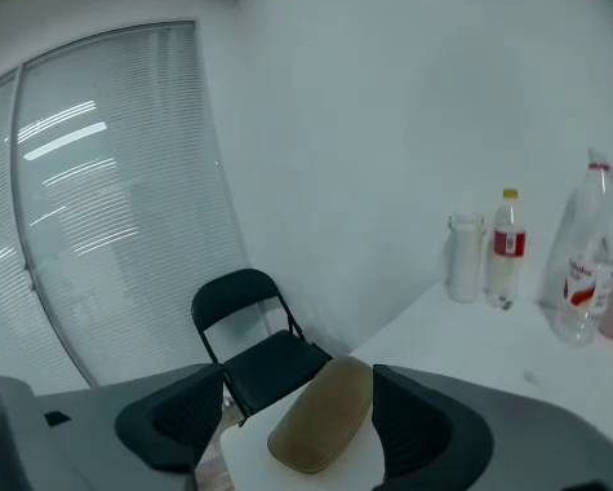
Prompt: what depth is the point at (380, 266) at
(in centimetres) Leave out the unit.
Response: 60.2

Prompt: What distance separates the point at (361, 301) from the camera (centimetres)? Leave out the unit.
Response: 67.9

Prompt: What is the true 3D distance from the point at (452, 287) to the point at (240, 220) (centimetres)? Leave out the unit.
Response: 96.1

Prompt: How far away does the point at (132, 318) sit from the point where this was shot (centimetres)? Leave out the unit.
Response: 70.4

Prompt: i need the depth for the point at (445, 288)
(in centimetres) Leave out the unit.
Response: 44.5

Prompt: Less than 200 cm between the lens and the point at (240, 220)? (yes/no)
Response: Yes

